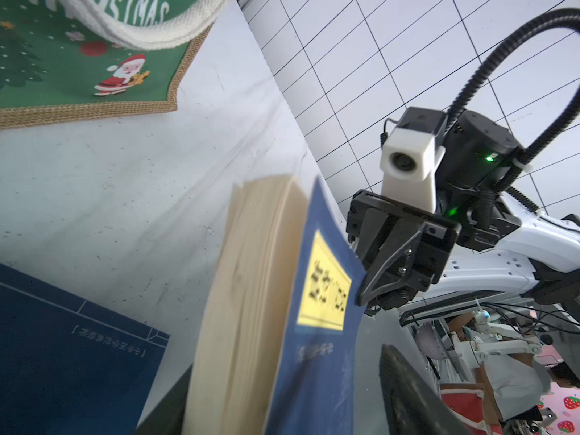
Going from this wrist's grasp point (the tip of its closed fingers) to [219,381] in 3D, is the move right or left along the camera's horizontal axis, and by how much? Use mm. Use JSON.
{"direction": "left", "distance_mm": 20}

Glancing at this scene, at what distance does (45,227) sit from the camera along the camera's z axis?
17.5 centimetres

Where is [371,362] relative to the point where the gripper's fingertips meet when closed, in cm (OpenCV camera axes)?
(16.7, 22.9, 40.4)

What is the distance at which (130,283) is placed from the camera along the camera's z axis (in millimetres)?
204

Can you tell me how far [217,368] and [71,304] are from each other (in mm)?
163

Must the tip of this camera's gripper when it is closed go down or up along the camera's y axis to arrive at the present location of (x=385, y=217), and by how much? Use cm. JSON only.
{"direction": "up", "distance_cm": 5.1}

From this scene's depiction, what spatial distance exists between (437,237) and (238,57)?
0.53 meters

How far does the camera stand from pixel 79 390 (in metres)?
0.15

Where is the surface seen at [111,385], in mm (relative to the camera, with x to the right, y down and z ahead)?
(-116, 103, 161)

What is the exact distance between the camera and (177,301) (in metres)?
0.23

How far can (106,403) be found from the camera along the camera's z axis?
155 millimetres

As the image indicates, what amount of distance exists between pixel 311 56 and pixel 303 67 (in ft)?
0.12

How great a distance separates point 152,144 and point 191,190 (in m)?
0.06

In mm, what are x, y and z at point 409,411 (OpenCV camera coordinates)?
(34, 52, 69)

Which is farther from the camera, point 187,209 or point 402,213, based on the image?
point 187,209

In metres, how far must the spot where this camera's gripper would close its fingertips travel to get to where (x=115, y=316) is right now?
0.16

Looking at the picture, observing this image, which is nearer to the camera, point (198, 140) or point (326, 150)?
point (198, 140)

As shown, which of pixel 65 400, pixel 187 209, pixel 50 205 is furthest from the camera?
pixel 187 209

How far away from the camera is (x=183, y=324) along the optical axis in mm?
226

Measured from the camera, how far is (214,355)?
6.3cm

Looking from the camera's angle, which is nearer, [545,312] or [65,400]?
[65,400]

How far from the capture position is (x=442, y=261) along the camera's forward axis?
0.23 m

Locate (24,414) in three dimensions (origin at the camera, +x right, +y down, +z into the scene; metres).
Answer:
(-0.137, 0.095, 0.129)

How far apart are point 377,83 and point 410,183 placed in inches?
21.14

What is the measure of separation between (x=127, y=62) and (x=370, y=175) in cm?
61.7

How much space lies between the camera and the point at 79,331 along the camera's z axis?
0.529ft

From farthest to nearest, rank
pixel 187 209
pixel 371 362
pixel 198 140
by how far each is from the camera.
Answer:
pixel 371 362 > pixel 198 140 > pixel 187 209
